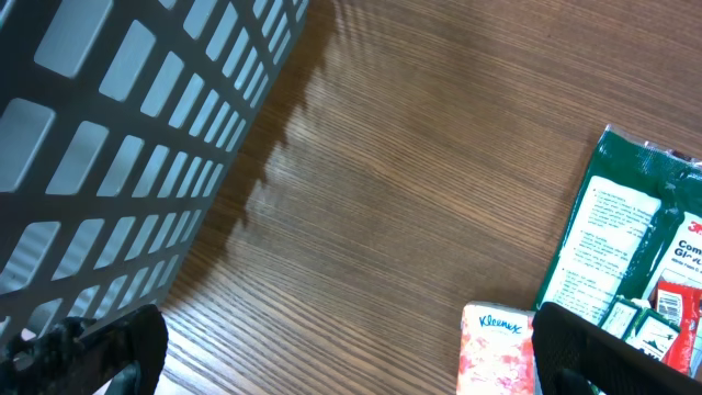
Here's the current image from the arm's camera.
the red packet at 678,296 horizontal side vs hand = right
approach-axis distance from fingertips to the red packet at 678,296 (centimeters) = 13.7
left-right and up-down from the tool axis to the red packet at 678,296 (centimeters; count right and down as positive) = [24.8, 11.2]
